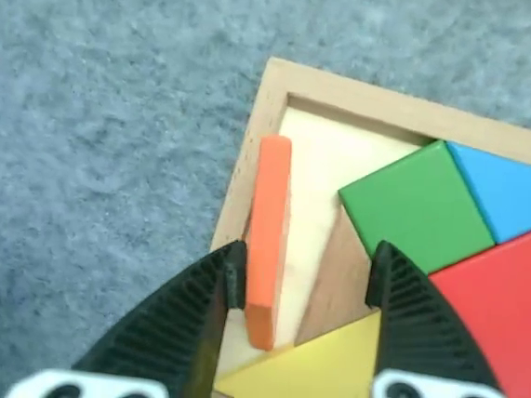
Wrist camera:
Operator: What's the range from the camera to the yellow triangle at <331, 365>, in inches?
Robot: Depth: 5.3 inches.
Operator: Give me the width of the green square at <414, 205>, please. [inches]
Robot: Maybe 1.3 inches.
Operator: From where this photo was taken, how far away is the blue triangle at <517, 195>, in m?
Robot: 0.123 meters from the camera.
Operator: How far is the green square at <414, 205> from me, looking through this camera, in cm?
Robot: Depth: 12.7 centimeters.
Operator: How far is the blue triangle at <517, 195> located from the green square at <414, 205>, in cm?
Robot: Somewhere around 2.9 centimeters.
